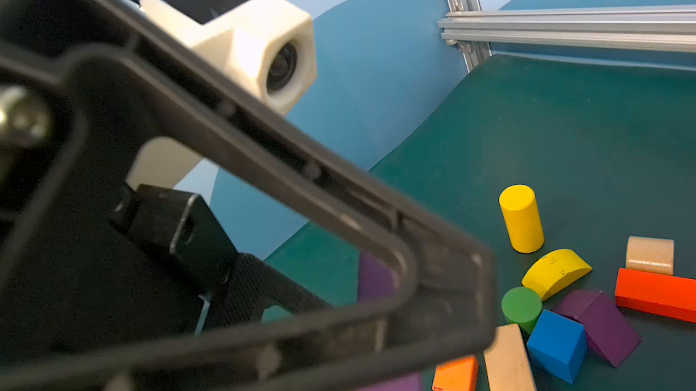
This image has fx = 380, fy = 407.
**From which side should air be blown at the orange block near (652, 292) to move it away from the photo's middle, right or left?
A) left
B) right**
A

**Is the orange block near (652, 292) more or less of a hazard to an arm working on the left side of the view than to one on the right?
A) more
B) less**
B

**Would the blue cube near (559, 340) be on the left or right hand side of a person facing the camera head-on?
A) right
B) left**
B

